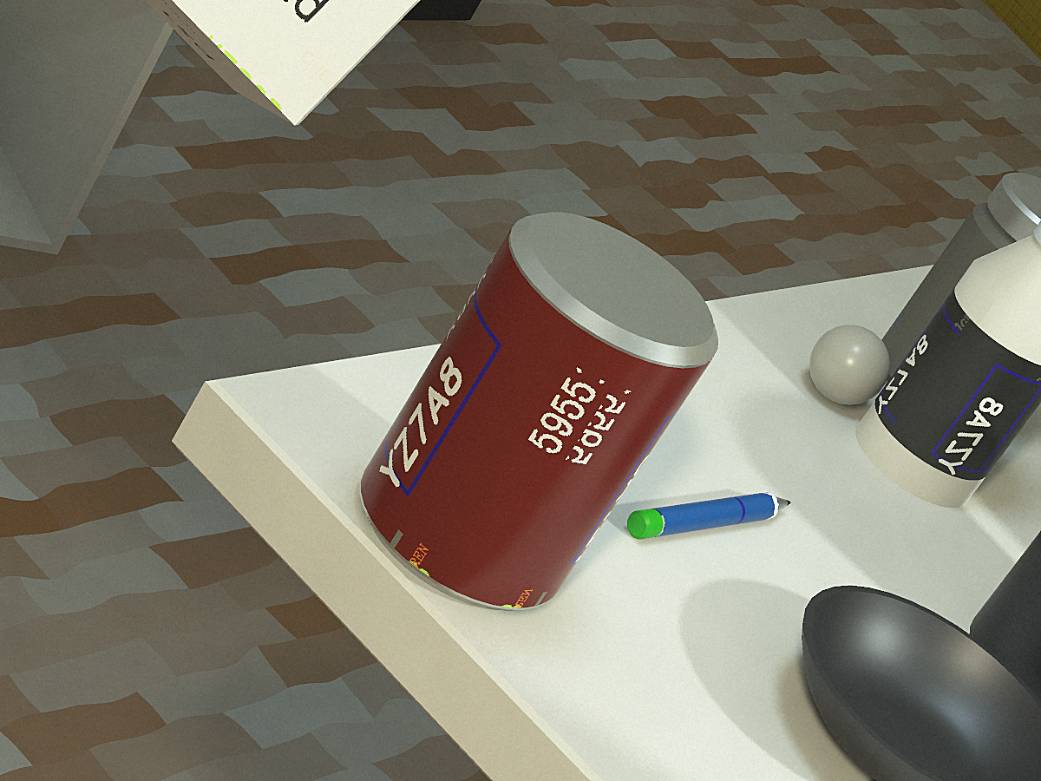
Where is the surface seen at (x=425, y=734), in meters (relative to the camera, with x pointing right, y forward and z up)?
(-0.071, 2.020, -0.258)

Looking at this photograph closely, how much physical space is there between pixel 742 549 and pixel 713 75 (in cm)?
258.5

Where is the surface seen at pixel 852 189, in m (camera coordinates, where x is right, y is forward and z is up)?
(0.423, 3.432, 0.256)

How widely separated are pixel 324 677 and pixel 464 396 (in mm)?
1213

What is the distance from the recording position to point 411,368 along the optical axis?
0.96 meters

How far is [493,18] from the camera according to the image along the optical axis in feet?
10.75

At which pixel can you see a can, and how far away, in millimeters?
(536, 411), 814 millimeters

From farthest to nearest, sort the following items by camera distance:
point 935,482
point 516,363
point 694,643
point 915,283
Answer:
point 915,283, point 935,482, point 694,643, point 516,363

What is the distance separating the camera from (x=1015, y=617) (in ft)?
3.23

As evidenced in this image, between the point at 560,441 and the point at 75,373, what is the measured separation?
1407 mm

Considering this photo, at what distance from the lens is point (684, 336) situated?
0.82 m

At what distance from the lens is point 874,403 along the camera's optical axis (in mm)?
1103

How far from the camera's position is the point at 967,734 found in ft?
3.07

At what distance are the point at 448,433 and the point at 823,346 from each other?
31.3 centimetres

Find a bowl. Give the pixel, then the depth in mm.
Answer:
[916,692], 941 mm

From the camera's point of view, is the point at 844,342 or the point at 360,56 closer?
the point at 360,56

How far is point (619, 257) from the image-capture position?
0.84 m

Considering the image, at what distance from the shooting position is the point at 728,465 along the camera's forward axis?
3.356ft

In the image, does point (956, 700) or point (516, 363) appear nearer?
point (516, 363)
